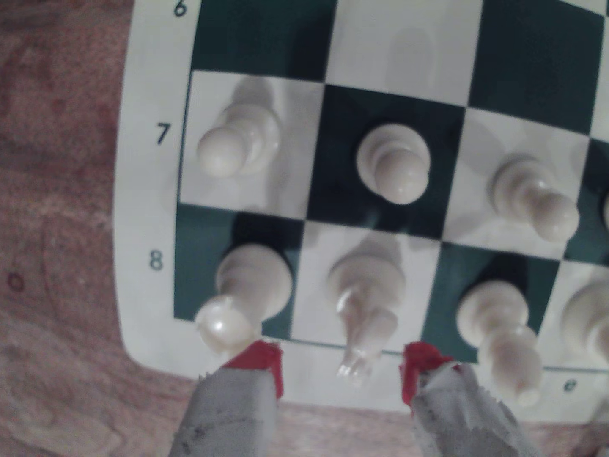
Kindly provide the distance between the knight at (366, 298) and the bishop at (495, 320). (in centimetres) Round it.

Close to 4 centimetres.

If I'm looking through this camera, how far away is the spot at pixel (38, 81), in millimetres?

I'd estimate 139 millimetres.

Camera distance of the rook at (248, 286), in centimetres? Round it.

It's roughly 13 centimetres from the lens.

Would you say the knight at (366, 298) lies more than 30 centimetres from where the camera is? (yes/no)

No

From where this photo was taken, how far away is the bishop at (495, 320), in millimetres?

Roughly 132 millimetres from the viewpoint.

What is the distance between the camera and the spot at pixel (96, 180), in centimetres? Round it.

15 centimetres from the camera.

